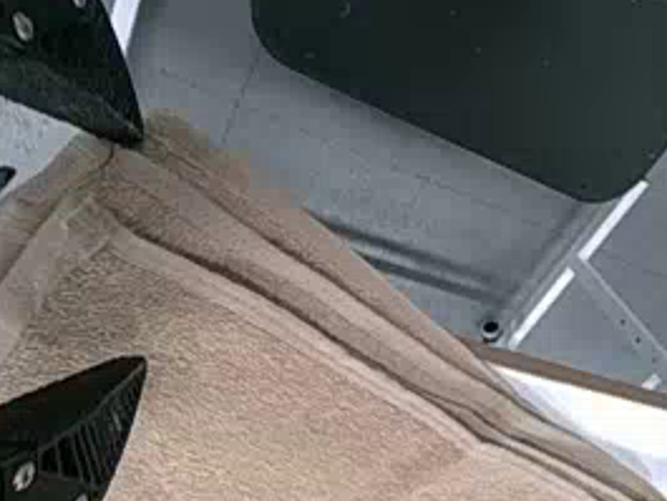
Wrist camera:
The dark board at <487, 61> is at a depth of 651 mm.
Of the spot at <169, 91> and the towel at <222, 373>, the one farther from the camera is the spot at <169, 91>.
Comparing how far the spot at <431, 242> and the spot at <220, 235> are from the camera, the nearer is the spot at <220, 235>.
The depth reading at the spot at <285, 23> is 607 mm.
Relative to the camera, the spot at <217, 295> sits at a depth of 189 mm.
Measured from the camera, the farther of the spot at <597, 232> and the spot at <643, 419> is the spot at <597, 232>.
